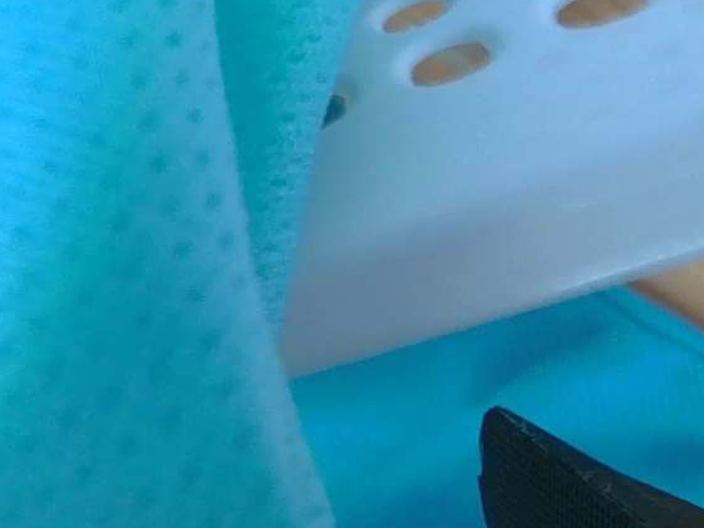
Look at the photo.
Based on this photo, what's the distance between the surface at (626,331) and the surface at (413,384)? Reply in plain English.
I'd say 40 millimeters.

How far away from the viewer does the surface at (341,455) sit? Reply in plain English.
Roughly 168 millimeters from the viewpoint.

Who's closer to the camera, the surface at (562,403) or the surface at (674,512)? Reply in plain English.
I'd say the surface at (674,512).

